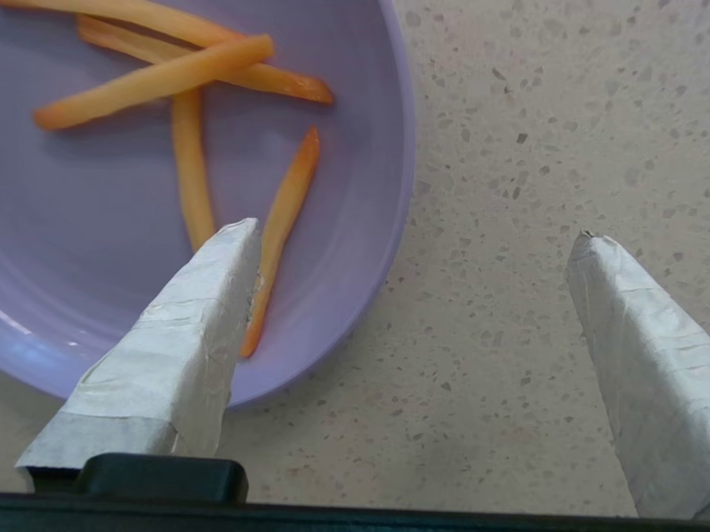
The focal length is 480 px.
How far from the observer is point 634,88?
0.481 ft

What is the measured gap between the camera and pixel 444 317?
0.584ft

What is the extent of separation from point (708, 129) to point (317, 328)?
142mm

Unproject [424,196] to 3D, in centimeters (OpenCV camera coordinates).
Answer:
(2.4, -2.4, 16.5)

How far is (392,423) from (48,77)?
17.9 centimetres

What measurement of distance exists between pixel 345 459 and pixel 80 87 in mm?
173

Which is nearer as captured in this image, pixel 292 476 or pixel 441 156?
pixel 441 156

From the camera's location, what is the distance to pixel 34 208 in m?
0.176

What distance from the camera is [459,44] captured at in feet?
0.484

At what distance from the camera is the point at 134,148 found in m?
0.171

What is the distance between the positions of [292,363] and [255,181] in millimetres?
65

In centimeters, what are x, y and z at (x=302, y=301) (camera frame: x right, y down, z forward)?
(-1.9, 1.3, 17.2)

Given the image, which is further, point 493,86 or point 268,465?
point 268,465

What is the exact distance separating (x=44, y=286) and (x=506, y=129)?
17.9cm

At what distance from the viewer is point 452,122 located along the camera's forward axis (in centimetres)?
15.6

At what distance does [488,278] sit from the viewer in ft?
0.563

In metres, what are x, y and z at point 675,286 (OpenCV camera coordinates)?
(0.113, 0.007, 0.164)

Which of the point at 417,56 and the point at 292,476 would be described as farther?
the point at 292,476

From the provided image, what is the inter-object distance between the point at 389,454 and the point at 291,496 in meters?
0.049

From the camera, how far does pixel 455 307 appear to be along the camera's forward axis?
0.579 feet

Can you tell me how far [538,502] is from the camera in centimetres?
20.1
